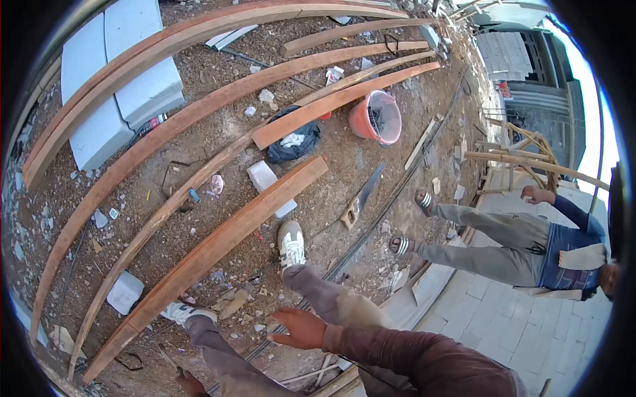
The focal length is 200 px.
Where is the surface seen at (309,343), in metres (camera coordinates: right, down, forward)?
(-0.008, 0.254, 0.340)

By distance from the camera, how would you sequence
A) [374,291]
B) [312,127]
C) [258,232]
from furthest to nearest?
[374,291] > [258,232] > [312,127]

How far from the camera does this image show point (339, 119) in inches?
33.07

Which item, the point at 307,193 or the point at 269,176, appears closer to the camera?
the point at 269,176

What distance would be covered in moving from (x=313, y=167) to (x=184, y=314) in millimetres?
724

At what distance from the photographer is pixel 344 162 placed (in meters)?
0.887

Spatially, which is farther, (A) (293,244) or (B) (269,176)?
(A) (293,244)

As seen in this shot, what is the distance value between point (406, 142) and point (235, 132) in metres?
1.015

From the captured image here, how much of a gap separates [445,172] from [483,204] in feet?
4.757

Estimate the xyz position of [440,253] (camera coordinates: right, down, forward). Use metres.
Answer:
(0.769, 0.243, 1.048)

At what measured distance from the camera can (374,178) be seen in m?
1.021

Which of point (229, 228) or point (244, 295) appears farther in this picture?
point (244, 295)

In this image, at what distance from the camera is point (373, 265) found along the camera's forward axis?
3.959ft

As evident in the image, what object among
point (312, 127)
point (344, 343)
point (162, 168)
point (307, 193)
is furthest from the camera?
point (307, 193)

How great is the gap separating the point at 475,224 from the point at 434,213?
1.298 ft

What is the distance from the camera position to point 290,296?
0.914 metres

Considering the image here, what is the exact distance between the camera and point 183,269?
50.6cm

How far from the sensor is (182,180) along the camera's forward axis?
22.34 inches

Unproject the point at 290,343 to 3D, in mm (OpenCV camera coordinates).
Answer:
(-46, 264, 350)

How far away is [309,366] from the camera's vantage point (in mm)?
1162

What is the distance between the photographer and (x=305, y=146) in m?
0.710

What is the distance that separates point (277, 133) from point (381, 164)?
64.2 centimetres

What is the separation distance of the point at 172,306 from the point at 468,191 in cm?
294.9
